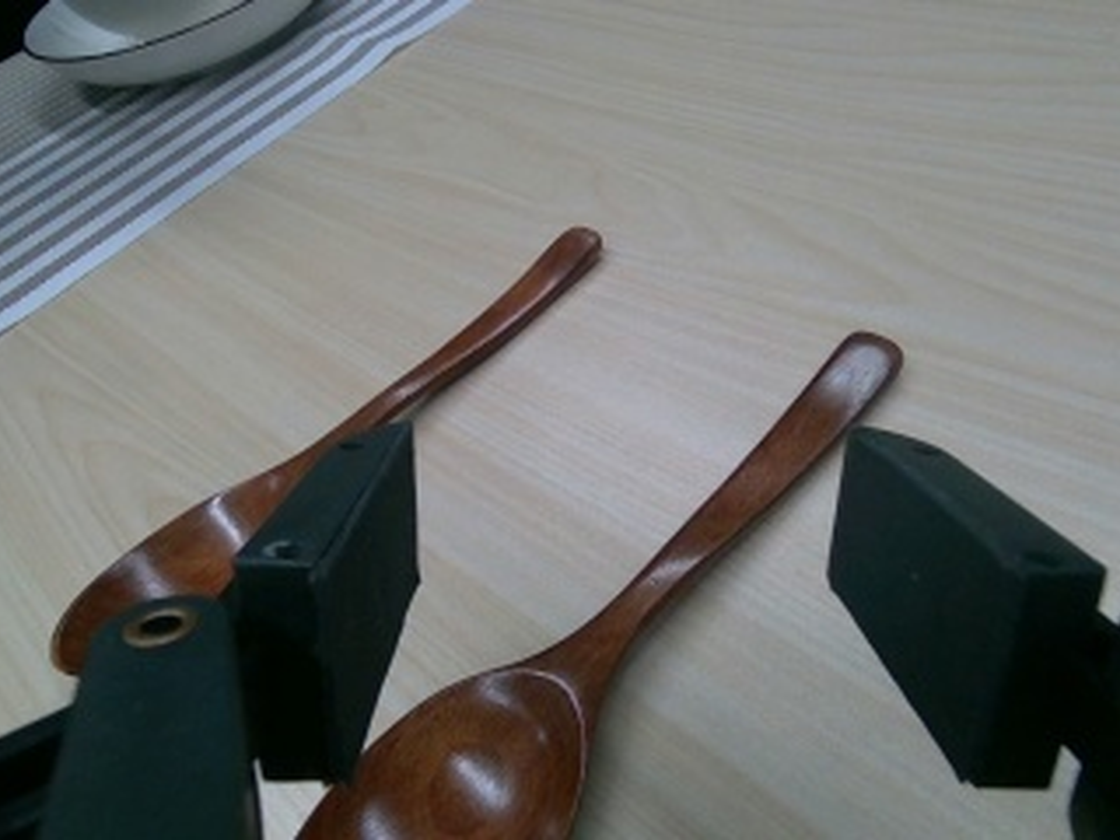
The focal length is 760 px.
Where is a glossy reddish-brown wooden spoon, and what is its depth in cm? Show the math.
Pixel: (180, 565)
Opposite edges: (52, 660), (590, 268)
Apparent size = sqrt((590 - 52)^2 + (660 - 268)^2) = 666 px
Actual size ≈ 17.6 cm
Distance = focal length * actual size / apparent size = 760 * 17.6 / 666 = 20.1 cm
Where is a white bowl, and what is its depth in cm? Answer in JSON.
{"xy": [183, 36], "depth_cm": 37.5}
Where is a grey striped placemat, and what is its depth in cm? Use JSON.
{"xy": [5, 183], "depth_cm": 38.6}
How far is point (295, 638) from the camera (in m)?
0.068
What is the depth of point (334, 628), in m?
0.071
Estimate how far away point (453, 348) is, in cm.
22.5
